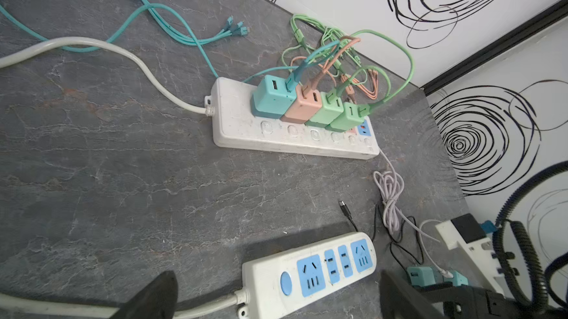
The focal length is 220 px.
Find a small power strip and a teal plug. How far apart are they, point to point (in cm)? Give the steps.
Small power strip: pixel (288, 279), depth ≈ 22.5 cm
Teal plug: pixel (273, 98), depth ≈ 24.6 cm
Difference in the image plane ≈ 18.1 cm
Depth difference = 24.6 − 22.5 = 2.1 cm
Distance = √(difference in the image plane² + depth difference²) = √(18.1² + 2.1²) = 18.2 cm
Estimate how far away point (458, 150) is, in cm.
69.3
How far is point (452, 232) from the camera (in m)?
0.285
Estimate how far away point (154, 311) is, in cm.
7.8
